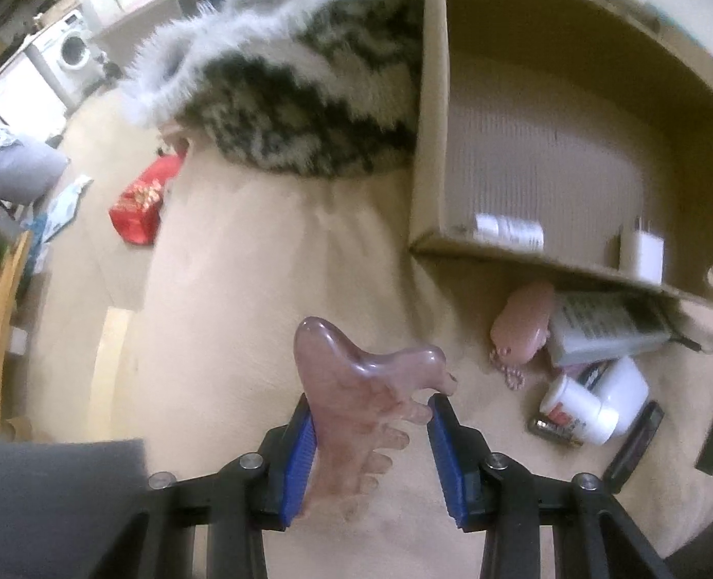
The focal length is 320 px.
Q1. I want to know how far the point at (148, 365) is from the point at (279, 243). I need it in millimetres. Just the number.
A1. 124

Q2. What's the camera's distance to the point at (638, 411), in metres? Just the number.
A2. 0.14

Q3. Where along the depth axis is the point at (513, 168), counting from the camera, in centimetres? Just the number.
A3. 20

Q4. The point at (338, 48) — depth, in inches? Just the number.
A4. 7

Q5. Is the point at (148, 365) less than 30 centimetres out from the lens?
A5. Yep.

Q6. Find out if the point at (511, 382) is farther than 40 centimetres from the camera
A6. Nope.

